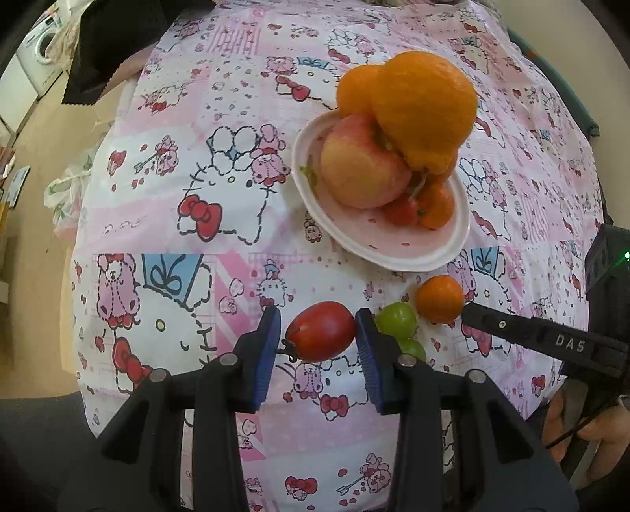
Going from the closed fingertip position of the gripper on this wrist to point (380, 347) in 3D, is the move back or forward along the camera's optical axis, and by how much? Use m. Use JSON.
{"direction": "back", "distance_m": 0.044}

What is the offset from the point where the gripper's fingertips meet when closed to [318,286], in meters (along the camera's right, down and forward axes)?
(0.002, -0.007, 0.063)

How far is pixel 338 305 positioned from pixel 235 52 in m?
0.386

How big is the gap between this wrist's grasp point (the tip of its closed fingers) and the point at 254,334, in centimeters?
4.3

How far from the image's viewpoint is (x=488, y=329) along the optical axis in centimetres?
13.6

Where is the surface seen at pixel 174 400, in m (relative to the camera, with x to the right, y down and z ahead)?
(-0.047, 0.049, 0.059)

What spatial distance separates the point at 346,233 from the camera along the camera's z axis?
0.200 metres

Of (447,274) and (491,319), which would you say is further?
(447,274)

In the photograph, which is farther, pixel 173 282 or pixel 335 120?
pixel 335 120

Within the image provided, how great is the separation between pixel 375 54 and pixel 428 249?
1.278ft

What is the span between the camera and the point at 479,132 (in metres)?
0.309

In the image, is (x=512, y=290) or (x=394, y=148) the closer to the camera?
(x=394, y=148)

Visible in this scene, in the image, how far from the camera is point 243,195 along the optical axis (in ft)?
0.639

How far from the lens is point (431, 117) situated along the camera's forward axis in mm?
127

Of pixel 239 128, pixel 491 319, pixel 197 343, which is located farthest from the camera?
pixel 239 128

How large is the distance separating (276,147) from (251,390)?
220 mm

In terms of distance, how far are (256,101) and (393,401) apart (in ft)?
0.981

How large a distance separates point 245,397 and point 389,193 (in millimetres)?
169

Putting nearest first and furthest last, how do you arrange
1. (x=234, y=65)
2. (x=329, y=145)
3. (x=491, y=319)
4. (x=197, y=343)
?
(x=491, y=319), (x=197, y=343), (x=329, y=145), (x=234, y=65)

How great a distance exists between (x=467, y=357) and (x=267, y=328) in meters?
0.216

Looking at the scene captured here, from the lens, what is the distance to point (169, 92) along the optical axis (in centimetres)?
21.6

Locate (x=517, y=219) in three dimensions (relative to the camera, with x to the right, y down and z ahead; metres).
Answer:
(0.308, -0.050, 0.274)

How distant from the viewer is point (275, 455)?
0.137 metres

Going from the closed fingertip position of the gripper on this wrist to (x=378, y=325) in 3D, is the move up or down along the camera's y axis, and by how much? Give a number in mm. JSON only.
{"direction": "down", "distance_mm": 25}

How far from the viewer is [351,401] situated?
6.49 inches

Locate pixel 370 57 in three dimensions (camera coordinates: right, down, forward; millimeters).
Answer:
(98, -354, 329)

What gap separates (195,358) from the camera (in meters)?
0.153
